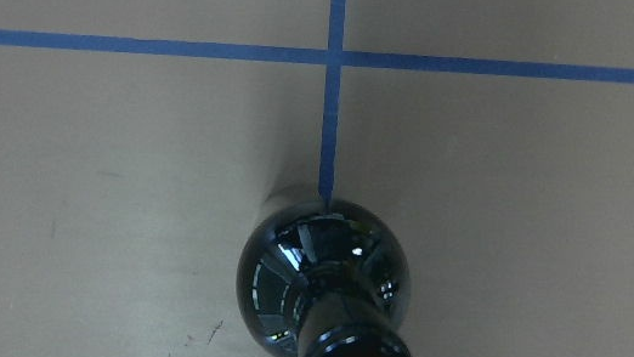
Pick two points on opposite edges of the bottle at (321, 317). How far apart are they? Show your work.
Physical size ≈ 6.7 cm
Opposite edges: (245, 323), (405, 311)
Size in pixels = √((405 − 245)² + (323 − 311)²) = 160 px
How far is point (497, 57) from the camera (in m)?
0.377
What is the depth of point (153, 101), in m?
0.374
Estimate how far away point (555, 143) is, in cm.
38.2
